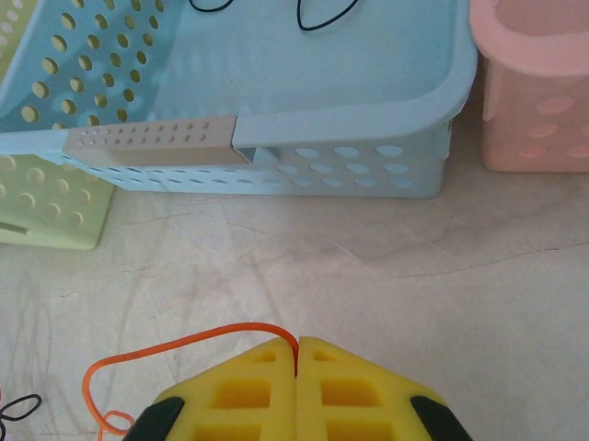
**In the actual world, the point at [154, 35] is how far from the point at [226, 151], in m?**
0.194

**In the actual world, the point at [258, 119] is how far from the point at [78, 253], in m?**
0.199

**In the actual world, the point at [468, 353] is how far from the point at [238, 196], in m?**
0.135

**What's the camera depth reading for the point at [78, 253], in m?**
0.244

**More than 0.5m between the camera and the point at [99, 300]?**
no

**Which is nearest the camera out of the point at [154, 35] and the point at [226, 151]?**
point at [226, 151]

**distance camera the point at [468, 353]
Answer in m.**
0.139

